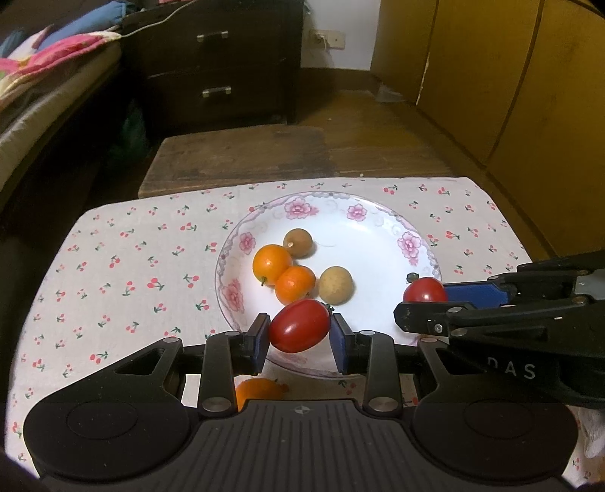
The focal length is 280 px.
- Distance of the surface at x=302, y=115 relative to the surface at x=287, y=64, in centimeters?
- 26.5 cm
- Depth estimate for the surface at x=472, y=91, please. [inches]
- 24.7 in
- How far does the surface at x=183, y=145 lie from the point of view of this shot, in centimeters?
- 40.6 cm
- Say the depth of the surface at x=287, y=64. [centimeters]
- 76.3 cm
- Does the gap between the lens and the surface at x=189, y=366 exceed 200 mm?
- no
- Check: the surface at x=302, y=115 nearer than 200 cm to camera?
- yes
